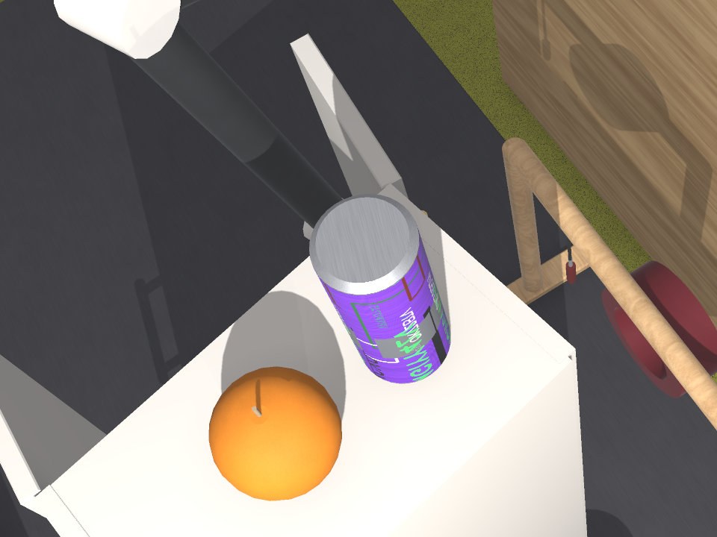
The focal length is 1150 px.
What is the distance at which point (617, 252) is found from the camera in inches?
91.73

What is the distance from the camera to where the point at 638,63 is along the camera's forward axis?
1811 mm

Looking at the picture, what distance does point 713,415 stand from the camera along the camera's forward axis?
90.3 centimetres

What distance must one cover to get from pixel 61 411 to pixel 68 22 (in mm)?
283

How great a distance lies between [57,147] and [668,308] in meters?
0.893

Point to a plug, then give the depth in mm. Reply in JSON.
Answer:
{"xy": [570, 271], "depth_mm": 1104}

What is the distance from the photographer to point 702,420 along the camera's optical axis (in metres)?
1.224

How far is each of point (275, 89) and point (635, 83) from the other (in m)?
0.664

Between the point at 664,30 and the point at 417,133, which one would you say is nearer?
the point at 417,133

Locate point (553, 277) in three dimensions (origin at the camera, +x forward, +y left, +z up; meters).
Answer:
(1.312, -0.221, -0.010)

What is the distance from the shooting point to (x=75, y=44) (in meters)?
1.609

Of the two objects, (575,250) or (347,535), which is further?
(575,250)

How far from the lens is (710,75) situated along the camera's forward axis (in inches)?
63.13

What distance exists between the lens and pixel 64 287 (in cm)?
144.5

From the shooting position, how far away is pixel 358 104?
147.6 centimetres

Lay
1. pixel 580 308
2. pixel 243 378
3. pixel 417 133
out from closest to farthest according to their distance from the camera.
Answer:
pixel 243 378 → pixel 580 308 → pixel 417 133

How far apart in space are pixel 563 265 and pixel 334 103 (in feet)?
2.084

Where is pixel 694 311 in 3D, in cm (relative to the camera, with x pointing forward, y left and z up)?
(96.9, -28.2, -3.6)
